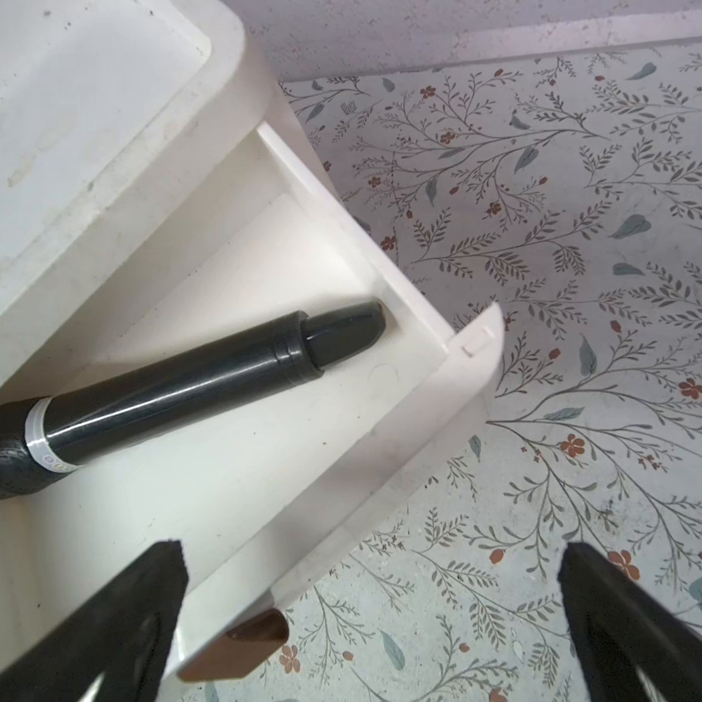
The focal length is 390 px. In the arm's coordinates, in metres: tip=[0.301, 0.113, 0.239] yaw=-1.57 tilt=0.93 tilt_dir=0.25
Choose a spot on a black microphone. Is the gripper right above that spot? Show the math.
Black microphone: pixel (16, 449)
Where the gripper would land: (469, 545)
Gap right in the image ≈ -0.186 m
Gap up in the image ≈ 0.039 m
Image right, in the arm's axes = (cos(yaw), sin(yaw)) = (cos(-1.57), sin(-1.57)) = (0.001, -1.000)
Image up, in the arm's axes = (-sin(yaw), cos(yaw)) = (1.000, 0.001)
Move = gap right * image right + gap up * image up = -0.186 * (0.001, -1.000) + 0.039 * (1.000, 0.001) = (0.039, 0.186) m
Goal = tip + move = (0.301, 0.113) + (0.039, 0.186) = (0.340, 0.299) m
Distance to move = sqrt(0.039^2 + 0.186^2) = 0.190 m
Lined up (within 0.02 m)? 0.190 >= 0.02, so no
